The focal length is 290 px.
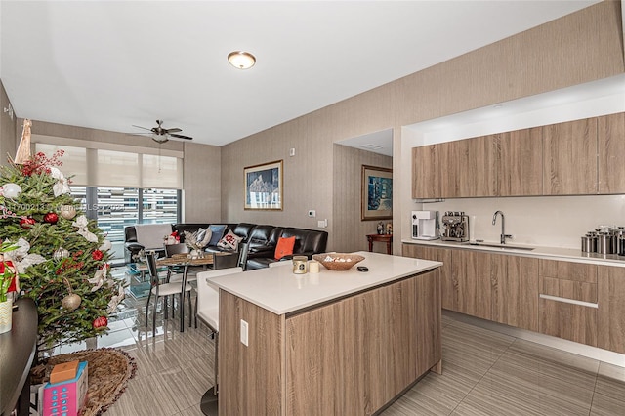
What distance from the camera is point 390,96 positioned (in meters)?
3.94

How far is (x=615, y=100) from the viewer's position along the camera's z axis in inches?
107

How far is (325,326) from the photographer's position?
4.97ft

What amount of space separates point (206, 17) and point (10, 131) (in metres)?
4.50

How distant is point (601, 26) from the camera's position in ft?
7.86

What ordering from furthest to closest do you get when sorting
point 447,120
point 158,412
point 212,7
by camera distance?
point 447,120 > point 212,7 > point 158,412

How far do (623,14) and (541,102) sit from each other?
3.14ft

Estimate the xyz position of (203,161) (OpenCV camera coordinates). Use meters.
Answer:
(-2.92, -1.24, 7.78)

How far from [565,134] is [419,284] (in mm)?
2105

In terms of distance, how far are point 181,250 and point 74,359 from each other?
1713mm

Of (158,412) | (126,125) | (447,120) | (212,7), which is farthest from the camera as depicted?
(126,125)

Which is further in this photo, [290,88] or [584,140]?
[290,88]

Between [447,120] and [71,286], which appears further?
[447,120]

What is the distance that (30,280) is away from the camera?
1.95 meters

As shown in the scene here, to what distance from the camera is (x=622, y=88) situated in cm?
260

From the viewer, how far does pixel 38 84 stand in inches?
155

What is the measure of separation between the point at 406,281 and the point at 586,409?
4.88ft

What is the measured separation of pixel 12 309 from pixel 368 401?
191cm

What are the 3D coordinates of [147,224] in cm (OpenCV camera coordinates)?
(-388, 38, 685)

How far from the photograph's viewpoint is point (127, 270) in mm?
6121

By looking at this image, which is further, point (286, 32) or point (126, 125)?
point (126, 125)

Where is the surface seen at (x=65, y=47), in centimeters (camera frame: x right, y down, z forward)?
(-258, -168, 304)

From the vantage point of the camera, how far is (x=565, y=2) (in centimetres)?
239
